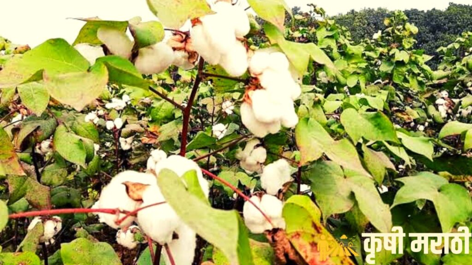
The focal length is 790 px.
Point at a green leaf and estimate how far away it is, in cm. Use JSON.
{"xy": [207, 216], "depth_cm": 53.7}
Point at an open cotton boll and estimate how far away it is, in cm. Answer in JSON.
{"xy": [121, 197], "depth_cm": 64.4}
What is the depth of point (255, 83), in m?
0.784
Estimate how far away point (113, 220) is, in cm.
64.3
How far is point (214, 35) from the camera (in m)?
0.727
